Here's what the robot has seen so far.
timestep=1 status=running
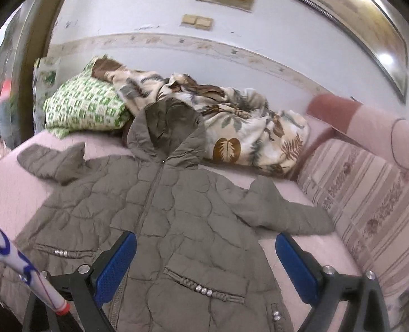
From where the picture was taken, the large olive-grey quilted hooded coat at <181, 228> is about 13.1 inches away.
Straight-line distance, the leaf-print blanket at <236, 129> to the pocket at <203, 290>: 24.7 inches.
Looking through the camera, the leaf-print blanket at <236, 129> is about 28.3 inches away.
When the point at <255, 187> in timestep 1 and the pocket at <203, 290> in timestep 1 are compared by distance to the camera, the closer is the pocket at <203, 290> in timestep 1.
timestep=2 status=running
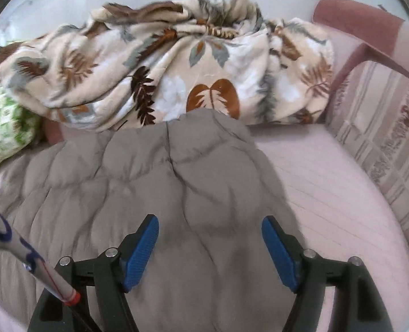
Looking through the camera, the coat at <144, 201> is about 6.3 inches away.
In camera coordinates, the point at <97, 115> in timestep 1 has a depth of 22.8 inches.
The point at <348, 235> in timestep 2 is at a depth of 9.1 inches.
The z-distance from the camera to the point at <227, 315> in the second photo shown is 3.8 inches.
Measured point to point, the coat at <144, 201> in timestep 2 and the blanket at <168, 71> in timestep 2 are 11.0 inches apart.
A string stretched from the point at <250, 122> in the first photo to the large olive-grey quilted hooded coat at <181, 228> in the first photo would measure 23.3 inches.
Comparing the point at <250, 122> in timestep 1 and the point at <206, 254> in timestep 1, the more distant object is the point at <250, 122> in timestep 1.
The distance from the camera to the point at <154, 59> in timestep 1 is 32.1 inches.
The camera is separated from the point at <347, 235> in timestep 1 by 16.0 inches.
